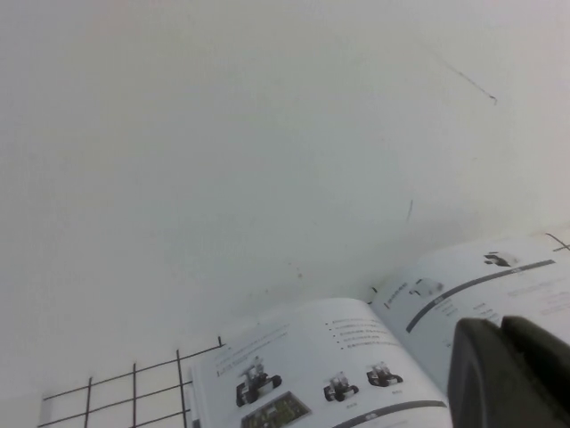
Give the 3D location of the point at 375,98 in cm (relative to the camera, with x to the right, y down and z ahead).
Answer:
(9.2, -12.0, 52.8)

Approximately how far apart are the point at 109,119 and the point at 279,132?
15.4 cm

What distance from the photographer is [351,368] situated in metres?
0.476

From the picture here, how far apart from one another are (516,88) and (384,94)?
0.505ft

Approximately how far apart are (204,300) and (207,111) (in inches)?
8.29

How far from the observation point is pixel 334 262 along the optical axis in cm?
60.8

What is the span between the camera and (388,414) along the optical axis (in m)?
0.422

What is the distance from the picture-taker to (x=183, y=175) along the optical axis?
0.503 metres

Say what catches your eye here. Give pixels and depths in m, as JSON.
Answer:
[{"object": "book", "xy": [356, 357], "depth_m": 0.490}]

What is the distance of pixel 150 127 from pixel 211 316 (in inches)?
8.92

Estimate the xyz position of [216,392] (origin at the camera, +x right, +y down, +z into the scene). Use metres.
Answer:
(-0.062, 0.165, 0.519)

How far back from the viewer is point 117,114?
0.459 meters

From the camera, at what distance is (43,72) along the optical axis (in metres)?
0.427

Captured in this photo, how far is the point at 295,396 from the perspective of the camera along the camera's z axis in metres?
0.465

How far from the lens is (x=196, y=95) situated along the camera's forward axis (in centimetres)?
47.1
